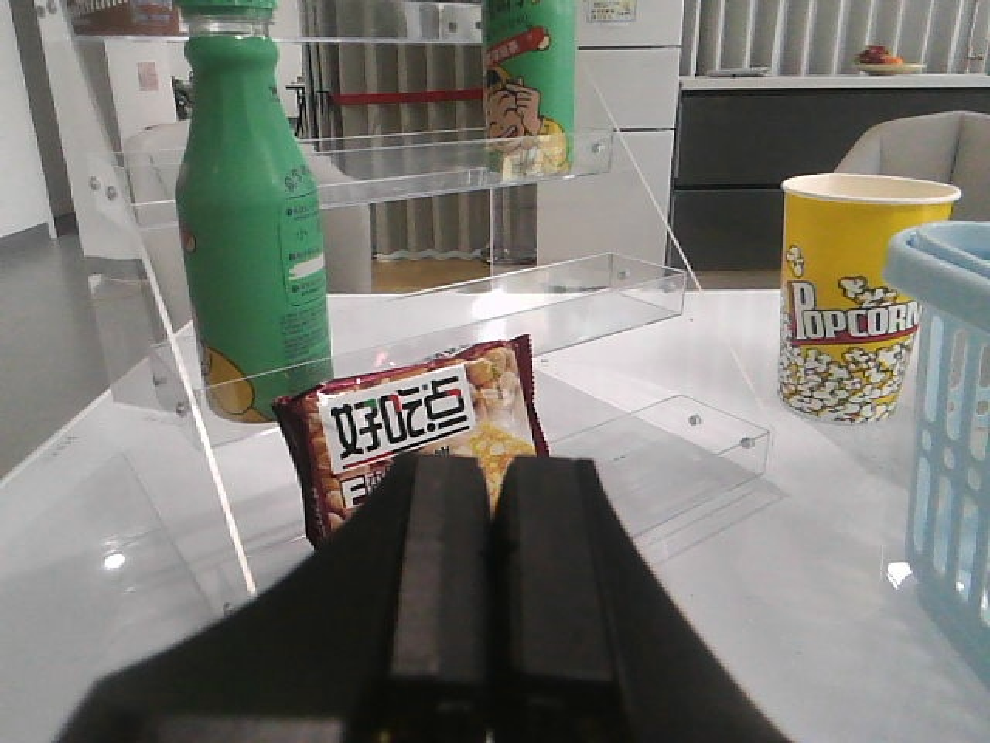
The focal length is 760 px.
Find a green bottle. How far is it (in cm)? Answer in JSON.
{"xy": [245, 189], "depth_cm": 34.4}
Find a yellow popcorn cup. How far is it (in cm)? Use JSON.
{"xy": [846, 325], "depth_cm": 55.9}
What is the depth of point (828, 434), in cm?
57.9
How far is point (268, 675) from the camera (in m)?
0.062
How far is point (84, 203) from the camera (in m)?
0.468
